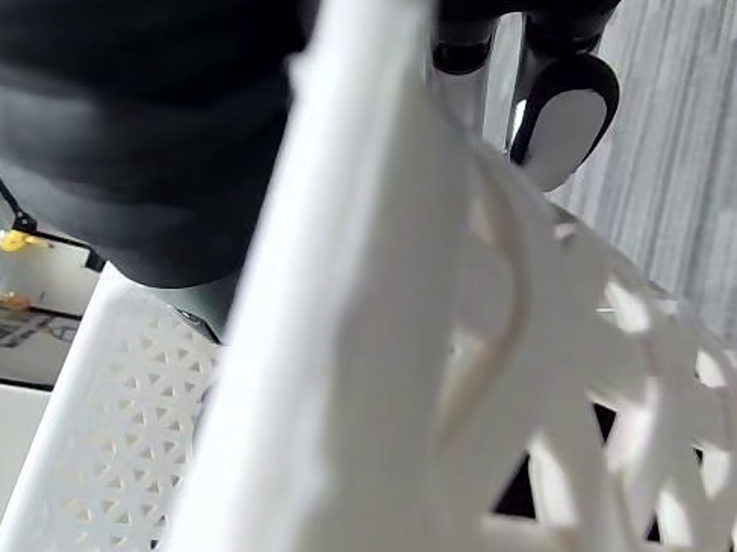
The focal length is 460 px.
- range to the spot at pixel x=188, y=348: 9.1 in
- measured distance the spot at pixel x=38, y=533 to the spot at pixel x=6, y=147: 8.7 in
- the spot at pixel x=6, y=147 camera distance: 2.0 in
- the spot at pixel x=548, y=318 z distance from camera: 1.7 in
